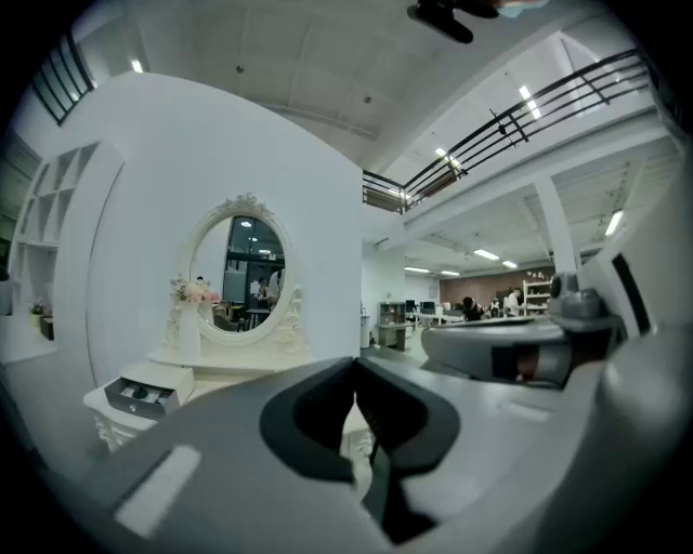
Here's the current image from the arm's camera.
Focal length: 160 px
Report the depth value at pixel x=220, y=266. 67.1 cm
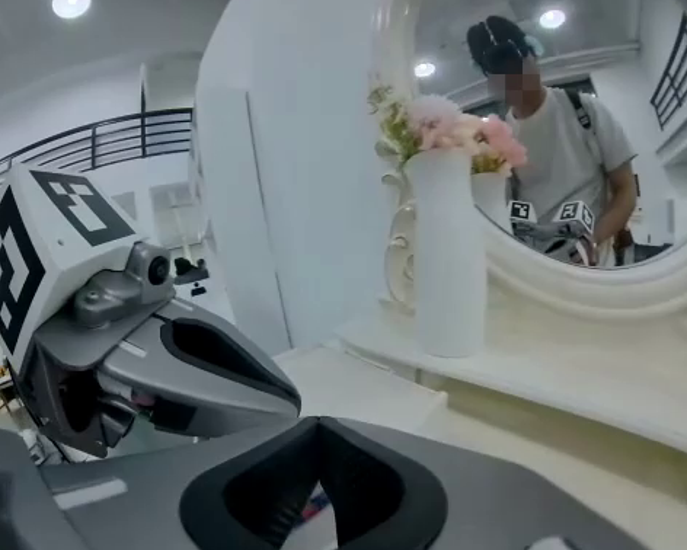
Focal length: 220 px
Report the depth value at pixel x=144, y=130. 212.7 cm
